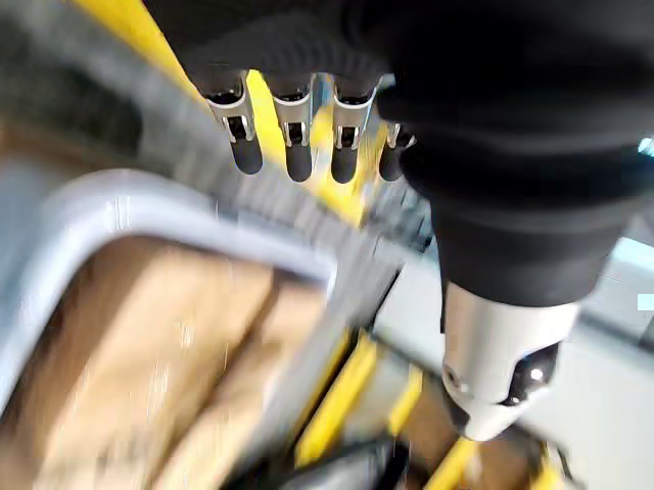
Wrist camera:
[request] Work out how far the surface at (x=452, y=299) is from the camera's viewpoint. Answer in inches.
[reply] In camera coordinates, the surface at (x=452, y=299) has a depth of 3.2 in.
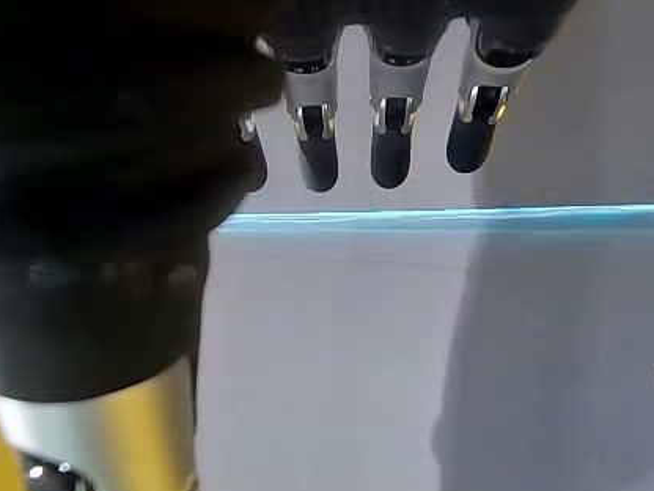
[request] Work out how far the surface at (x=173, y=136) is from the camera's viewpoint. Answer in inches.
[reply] In camera coordinates, the surface at (x=173, y=136) has a depth of 2.0 in.
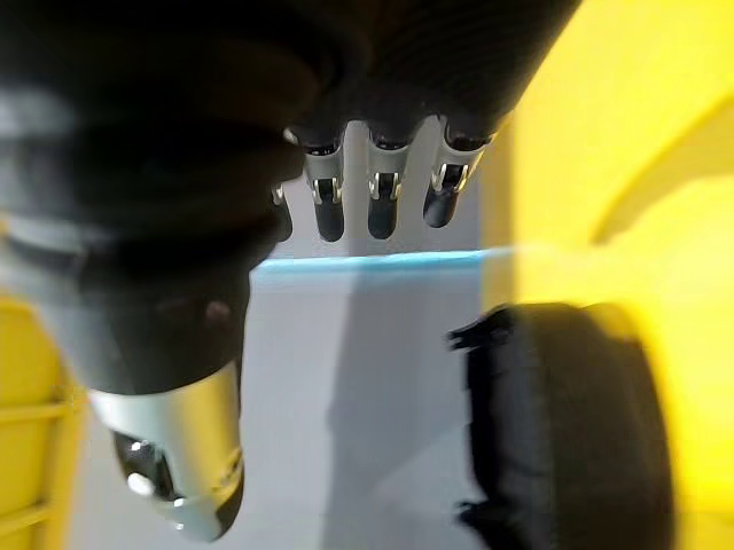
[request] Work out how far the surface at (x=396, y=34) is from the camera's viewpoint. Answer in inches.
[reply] In camera coordinates, the surface at (x=396, y=34) has a depth of 2.6 in.
